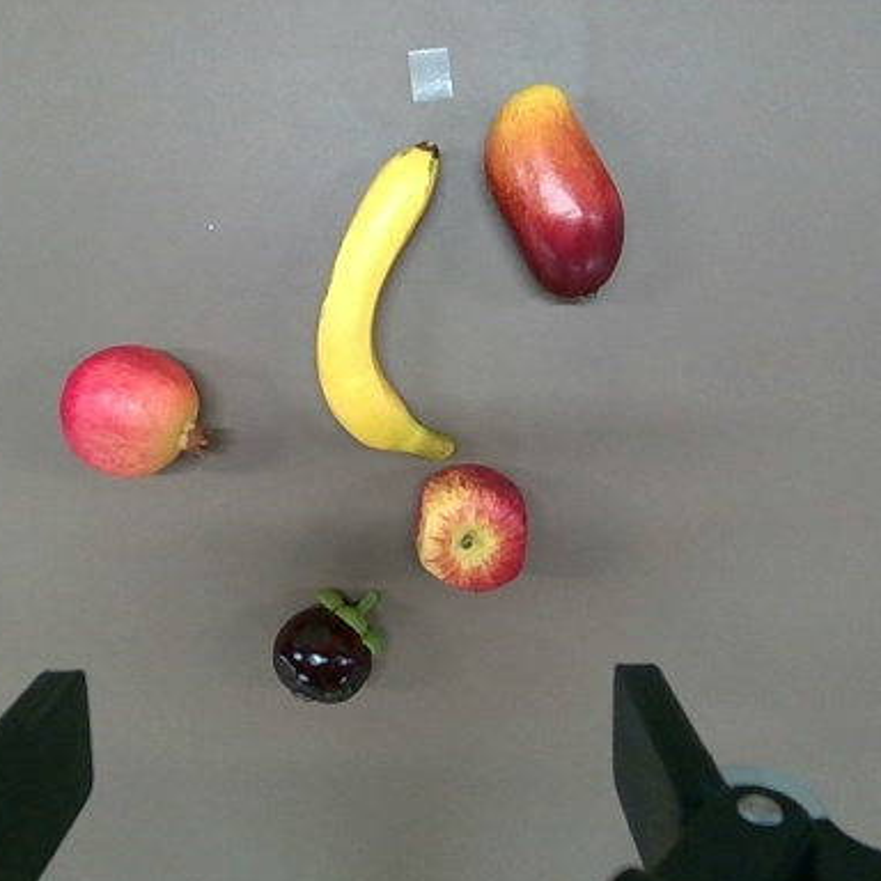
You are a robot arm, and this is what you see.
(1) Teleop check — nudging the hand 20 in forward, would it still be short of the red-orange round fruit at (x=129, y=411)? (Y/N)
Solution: N
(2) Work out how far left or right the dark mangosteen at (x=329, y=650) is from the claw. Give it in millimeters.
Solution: Around 41 mm to the left.
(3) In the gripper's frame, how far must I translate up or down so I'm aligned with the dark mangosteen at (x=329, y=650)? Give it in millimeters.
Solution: The gripper's vertical error to the dark mangosteen at (x=329, y=650), expressed in its own frame, is 149 mm down.
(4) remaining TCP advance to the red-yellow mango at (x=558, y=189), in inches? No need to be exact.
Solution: 13 in or so.
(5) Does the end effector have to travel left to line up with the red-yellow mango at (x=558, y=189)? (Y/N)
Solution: N
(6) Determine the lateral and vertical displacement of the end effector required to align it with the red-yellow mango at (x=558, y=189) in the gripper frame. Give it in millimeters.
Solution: It's 89 mm to the right and 122 mm up.
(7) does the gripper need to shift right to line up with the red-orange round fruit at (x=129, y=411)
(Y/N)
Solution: N
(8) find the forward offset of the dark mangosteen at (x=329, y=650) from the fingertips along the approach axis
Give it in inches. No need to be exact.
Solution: 14 in forward.
